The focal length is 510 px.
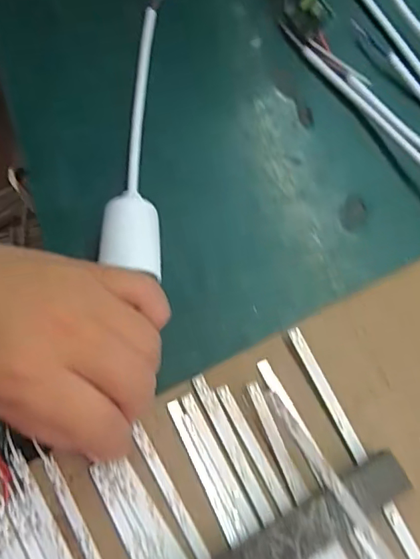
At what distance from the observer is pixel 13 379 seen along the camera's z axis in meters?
0.188

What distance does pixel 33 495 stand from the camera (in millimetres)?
235

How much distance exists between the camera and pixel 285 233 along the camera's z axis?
288 millimetres

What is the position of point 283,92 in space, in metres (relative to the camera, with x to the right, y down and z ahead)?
(0.044, -0.108, 0.314)

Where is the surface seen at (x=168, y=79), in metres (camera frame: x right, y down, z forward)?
(-0.025, -0.120, 0.326)

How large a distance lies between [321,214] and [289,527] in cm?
16.6

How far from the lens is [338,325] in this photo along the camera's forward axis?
0.267 meters

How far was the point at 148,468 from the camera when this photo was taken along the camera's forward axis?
0.787 feet

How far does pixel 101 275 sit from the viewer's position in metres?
0.228

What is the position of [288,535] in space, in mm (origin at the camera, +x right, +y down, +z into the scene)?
(35, 115, 217)

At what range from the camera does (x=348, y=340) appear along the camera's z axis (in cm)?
26.5

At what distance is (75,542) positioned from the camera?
0.229 metres

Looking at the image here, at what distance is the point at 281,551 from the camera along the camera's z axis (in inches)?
8.42
